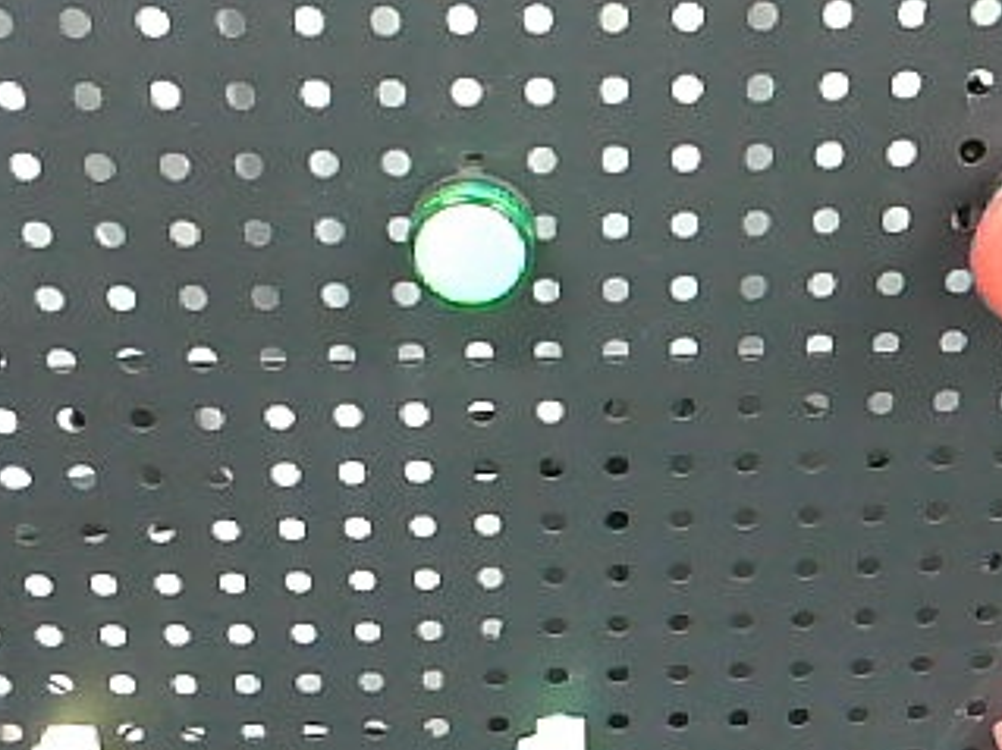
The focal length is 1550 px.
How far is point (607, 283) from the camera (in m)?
0.351
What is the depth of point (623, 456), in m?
0.372
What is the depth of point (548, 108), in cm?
33.2
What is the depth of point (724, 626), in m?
0.393
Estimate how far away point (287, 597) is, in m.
0.385
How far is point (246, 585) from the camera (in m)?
0.383
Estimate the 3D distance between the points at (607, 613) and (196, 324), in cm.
12.4
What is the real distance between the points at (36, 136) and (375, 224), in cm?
7.4
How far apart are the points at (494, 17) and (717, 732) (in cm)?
19.9
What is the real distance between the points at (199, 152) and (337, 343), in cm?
5.3
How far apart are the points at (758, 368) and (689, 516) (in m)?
0.043
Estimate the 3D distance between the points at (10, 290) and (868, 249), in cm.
19.3
